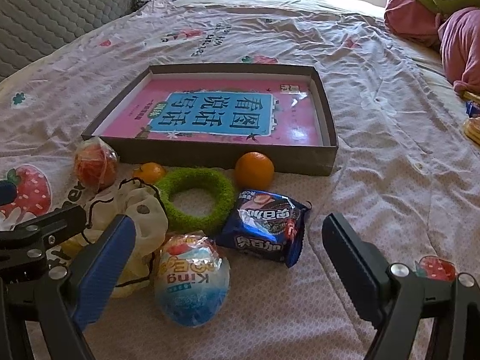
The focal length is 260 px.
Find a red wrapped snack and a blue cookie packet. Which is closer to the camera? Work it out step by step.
Red wrapped snack: at (96, 164), depth ≈ 23.5 cm
Blue cookie packet: at (267, 227), depth ≈ 19.2 cm
Comparison: 19.2 < 23.5
Answer: blue cookie packet
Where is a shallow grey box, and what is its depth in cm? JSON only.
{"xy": [216, 154], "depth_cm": 27.3}
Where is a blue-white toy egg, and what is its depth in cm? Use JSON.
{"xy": [192, 282], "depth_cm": 14.7}
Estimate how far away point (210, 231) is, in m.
0.202
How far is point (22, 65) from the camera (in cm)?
62.7
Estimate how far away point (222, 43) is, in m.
0.614
